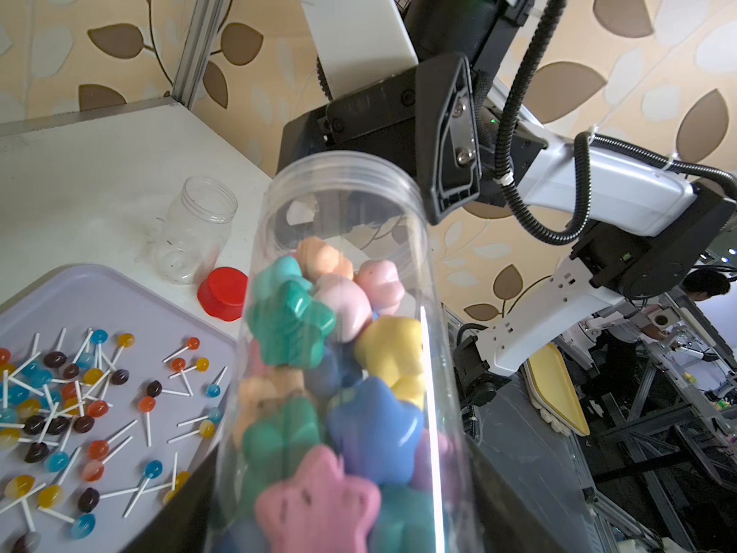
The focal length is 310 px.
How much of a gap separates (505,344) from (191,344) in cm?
45.3

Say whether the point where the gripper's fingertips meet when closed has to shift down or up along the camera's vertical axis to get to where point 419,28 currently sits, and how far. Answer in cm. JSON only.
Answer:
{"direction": "up", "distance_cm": 17.0}

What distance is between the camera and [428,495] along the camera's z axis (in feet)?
0.21

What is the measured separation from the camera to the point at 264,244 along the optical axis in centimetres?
10.2

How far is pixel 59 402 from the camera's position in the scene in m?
0.24

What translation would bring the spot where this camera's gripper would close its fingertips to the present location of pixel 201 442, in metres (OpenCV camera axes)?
(-0.169, 0.113, 0.217)

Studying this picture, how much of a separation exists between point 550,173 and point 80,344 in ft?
1.54

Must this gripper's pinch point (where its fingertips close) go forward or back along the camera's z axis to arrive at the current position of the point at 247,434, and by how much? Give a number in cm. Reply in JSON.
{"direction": "back", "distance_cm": 2.5}

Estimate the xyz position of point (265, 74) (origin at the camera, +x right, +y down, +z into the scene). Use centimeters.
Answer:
(-22.8, -41.4, 66.0)

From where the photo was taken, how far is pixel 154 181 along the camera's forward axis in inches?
18.84

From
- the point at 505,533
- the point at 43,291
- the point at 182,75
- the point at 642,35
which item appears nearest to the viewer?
the point at 505,533

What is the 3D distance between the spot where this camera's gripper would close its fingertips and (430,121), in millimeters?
128

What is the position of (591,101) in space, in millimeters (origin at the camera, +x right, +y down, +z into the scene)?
(411, -305, 599)

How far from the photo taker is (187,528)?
0.196ft

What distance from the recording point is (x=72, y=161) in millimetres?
406

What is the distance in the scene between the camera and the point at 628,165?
0.972ft

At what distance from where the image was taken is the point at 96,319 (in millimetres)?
314

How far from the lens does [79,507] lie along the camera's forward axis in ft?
0.75

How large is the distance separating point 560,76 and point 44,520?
869 millimetres

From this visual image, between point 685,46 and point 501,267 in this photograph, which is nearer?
point 685,46

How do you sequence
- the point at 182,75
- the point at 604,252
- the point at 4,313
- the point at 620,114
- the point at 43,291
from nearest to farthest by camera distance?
1. the point at 4,313
2. the point at 43,291
3. the point at 604,252
4. the point at 620,114
5. the point at 182,75

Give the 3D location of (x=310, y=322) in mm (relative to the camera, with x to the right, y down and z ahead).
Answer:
(-16, 11, 80)

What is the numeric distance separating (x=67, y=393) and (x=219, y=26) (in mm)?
696

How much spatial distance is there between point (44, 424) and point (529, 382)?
3.112 feet

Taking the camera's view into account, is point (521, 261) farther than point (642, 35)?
Yes

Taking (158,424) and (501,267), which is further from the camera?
(501,267)

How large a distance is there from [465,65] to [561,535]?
78.3cm
